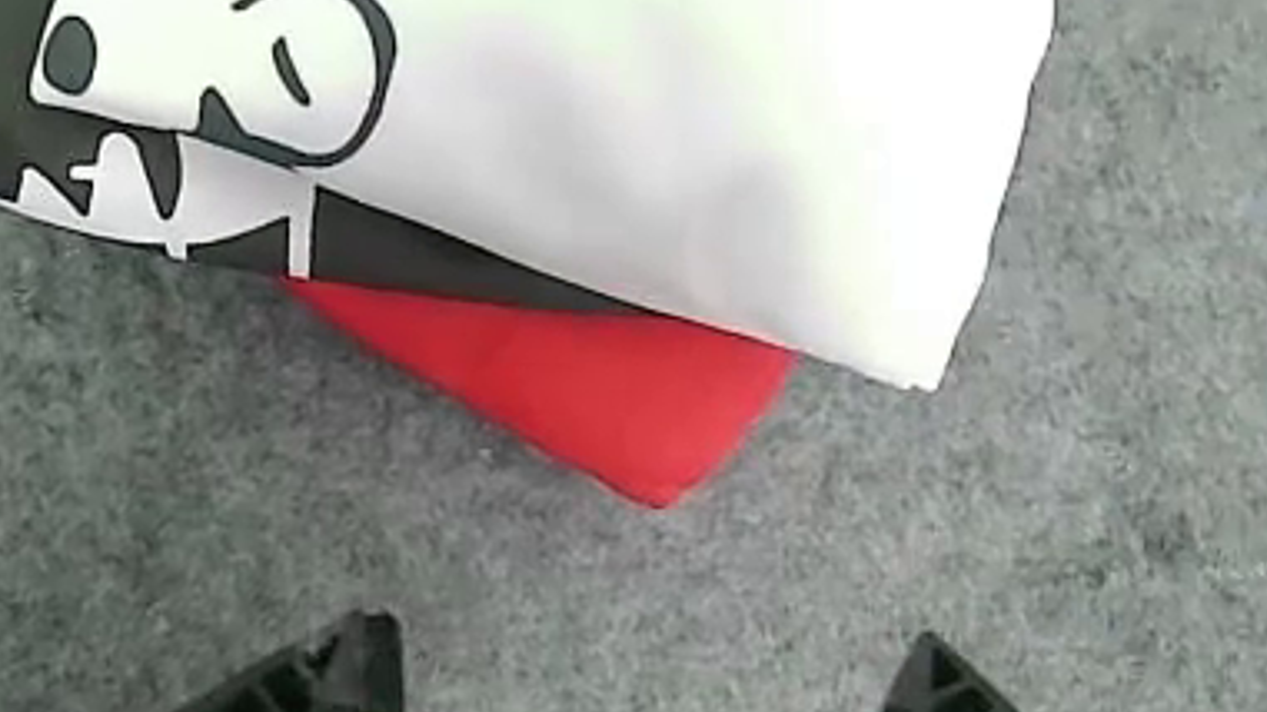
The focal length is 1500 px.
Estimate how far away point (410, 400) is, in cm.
27.6
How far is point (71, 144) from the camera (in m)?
0.225
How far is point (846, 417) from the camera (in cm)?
30.0
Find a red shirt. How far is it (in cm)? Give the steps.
Position in the image: (550, 377)
Endpoints: (337, 327), (745, 434)
Apparent span = √((745 − 337)² + (434 − 327)²) = 422 px
Actual span ≈ 7.3 cm
Distance from the camera = focal length × actual span / apparent span = 1500 × 7.3 / 422 = 25.9 cm
